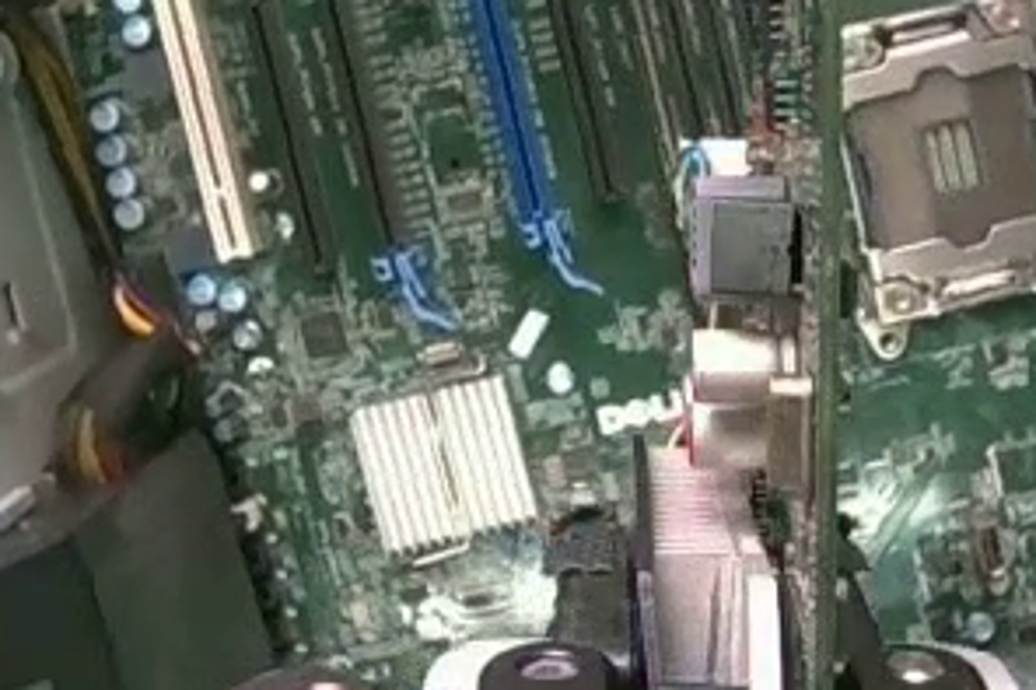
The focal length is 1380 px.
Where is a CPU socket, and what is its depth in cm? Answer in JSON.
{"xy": [964, 138], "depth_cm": 38.3}
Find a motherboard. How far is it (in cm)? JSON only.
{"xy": [421, 75], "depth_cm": 38.0}
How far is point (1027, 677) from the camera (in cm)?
39.5
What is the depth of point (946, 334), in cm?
38.9
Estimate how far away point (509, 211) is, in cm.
38.3
